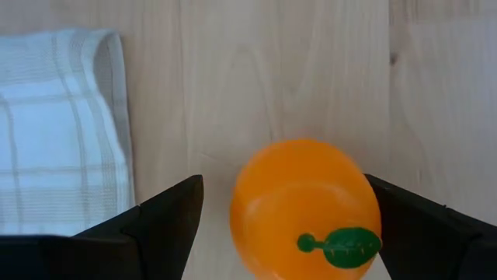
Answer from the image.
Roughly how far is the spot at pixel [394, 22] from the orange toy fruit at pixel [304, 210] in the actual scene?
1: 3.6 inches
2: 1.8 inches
1: 3.6 inches

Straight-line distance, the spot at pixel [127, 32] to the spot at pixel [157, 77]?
1.0 inches.

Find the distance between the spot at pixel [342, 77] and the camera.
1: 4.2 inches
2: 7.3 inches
1: 4.2 inches

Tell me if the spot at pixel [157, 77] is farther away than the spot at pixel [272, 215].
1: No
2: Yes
2: Yes

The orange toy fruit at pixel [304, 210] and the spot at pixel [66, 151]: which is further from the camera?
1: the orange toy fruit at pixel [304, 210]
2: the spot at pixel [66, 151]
2: the spot at pixel [66, 151]

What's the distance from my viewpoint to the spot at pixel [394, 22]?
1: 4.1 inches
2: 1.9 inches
1: 4.1 inches

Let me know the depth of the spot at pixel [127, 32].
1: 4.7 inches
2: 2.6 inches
1: 4.7 inches

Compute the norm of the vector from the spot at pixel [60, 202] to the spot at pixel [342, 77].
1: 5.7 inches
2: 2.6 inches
1: 5.7 inches

